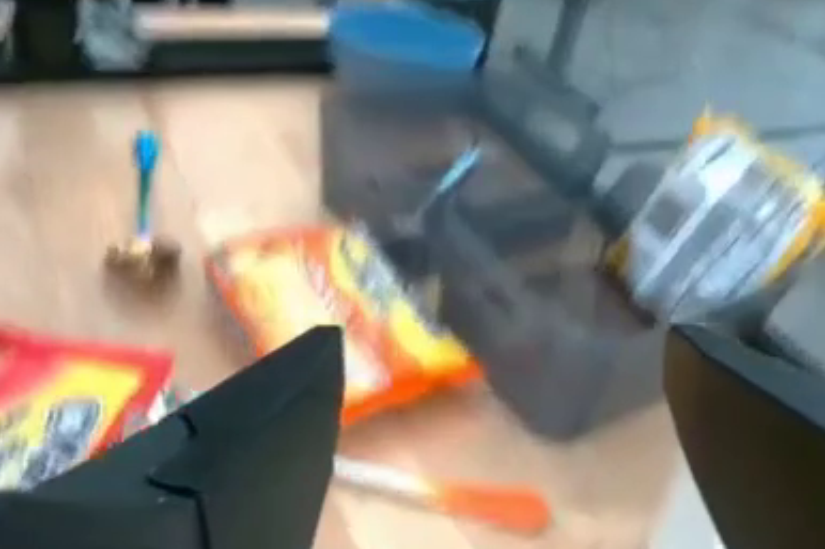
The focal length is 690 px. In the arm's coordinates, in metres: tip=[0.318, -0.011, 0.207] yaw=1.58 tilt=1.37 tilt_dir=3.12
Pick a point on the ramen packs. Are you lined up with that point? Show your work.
Ramen packs: pixel (5, 404)
Spot straight below the gripper: below the picture
Error right in the picture ≈ -0.165 m
Error up in the picture ≈ 0.114 m
Picture right, in the arm's axes = (cos(yaw), sin(yaw)) = (cos(1.58), sin(1.58)) = (-0.009, 1.000)
Picture up, in the arm's axes = (-sin(yaw), cos(yaw)) = (-1.000, -0.009)
Move = error right × picture right + error up × picture up = -0.165 × (-0.009, 1.000) + 0.114 × (-1.000, -0.009) = (-0.113, -0.166) m
New position = tip + move = (0.318, -0.011) + (-0.113, -0.166) = (0.205, -0.177) m
Distance to move = √((-0.113)² + (-0.166)²) = 0.201 m
Lined up (within 0.02 m)? 0.201 ≥ 0.02, so no
